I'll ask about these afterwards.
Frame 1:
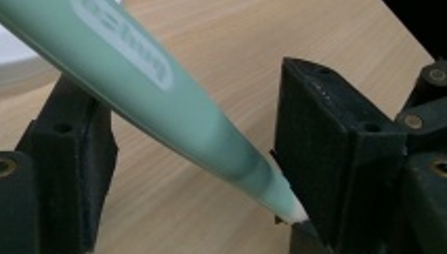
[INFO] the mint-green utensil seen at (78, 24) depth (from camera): 6.3 centimetres
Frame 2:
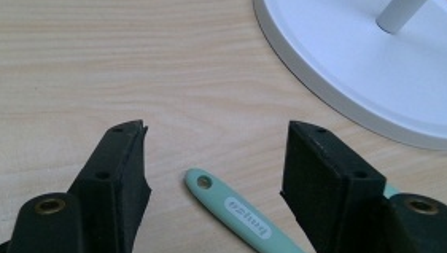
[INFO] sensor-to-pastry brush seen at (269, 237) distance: 14.7 centimetres
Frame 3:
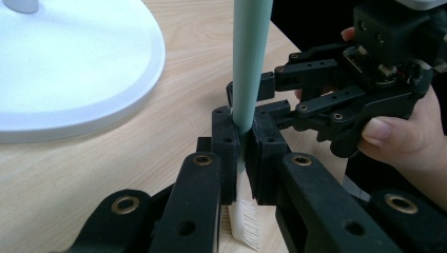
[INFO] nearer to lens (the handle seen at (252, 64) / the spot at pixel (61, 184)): The handle seen at (252, 64)
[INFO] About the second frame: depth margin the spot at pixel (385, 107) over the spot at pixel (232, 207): 7.0 centimetres
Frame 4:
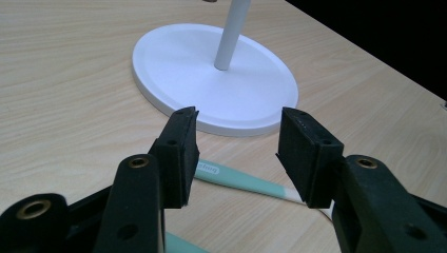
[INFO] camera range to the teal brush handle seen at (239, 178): 18.8 centimetres
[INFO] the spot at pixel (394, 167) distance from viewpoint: 26.5 centimetres
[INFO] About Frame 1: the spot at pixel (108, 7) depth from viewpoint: 6.9 centimetres
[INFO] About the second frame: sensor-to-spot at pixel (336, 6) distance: 27.0 centimetres
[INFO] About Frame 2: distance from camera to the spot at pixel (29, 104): 15.2 centimetres
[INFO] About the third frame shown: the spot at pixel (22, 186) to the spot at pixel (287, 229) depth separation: 4.1 centimetres
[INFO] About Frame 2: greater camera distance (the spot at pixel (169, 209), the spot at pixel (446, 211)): The spot at pixel (169, 209)
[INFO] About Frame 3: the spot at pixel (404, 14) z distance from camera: 13.3 centimetres
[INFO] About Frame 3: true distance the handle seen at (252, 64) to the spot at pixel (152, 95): 13.7 centimetres
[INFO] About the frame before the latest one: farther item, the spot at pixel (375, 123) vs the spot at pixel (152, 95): The spot at pixel (152, 95)
